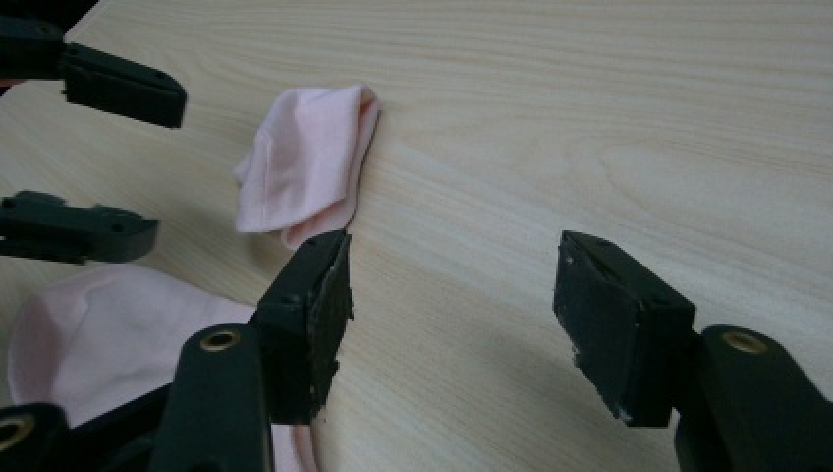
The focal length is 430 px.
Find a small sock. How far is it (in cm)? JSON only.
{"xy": [305, 164], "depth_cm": 19.8}
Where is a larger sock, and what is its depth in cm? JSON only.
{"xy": [97, 333], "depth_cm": 21.2}
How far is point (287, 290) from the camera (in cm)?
7.2
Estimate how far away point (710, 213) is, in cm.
13.7
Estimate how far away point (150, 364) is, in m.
0.190
